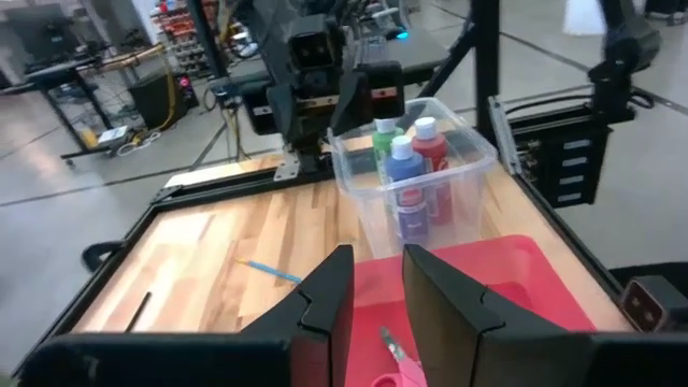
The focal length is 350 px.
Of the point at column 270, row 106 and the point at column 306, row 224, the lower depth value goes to the point at column 270, row 106.
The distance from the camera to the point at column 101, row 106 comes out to 397.5 centimeters.
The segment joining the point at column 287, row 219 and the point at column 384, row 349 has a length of 32.1 centimeters.
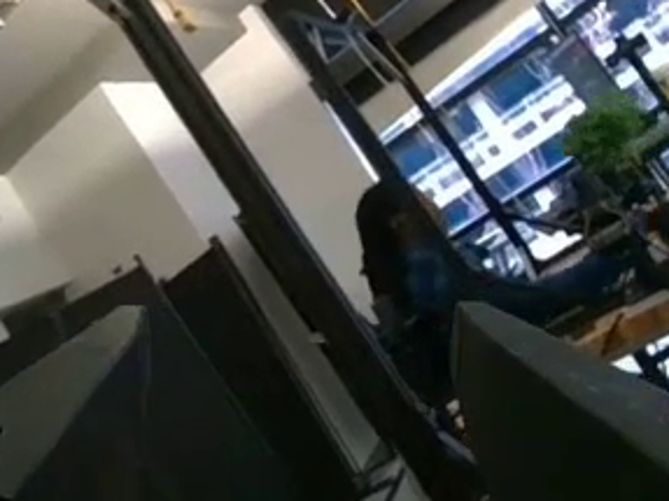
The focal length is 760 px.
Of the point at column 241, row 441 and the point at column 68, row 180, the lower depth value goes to the point at column 241, row 441.
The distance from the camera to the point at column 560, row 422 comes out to 8.4 centimeters.
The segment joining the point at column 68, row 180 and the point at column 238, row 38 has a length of 147.2 centimeters.
